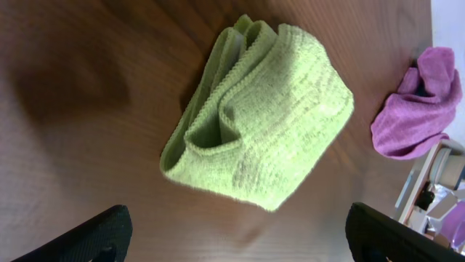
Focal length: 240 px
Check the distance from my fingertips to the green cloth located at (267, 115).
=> ~7.9 centimetres
